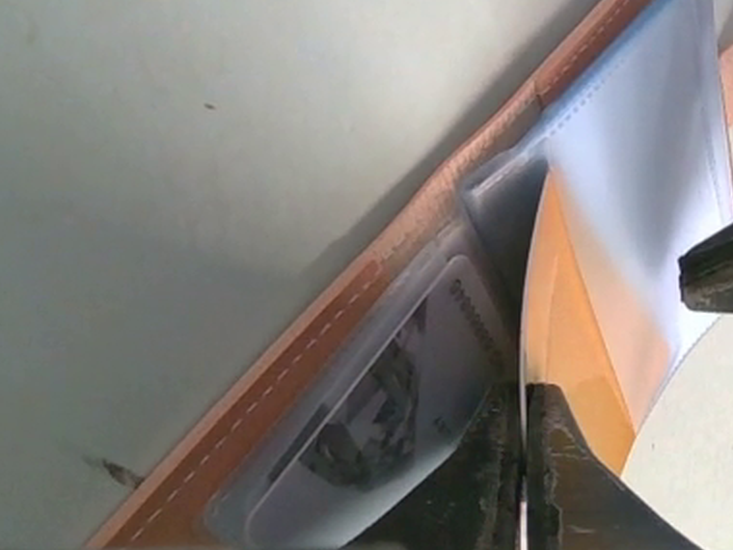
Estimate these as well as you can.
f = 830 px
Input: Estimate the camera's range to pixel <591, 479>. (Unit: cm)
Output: Estimated at 9 centimetres.
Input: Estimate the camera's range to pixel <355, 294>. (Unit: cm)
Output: Estimated at 13 centimetres.
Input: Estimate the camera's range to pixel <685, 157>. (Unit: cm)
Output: Estimated at 18 centimetres.
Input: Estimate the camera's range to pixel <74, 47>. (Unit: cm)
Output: Estimated at 10 centimetres.
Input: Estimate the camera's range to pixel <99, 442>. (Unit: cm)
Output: Estimated at 11 centimetres.
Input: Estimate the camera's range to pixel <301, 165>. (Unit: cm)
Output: Estimated at 12 centimetres.
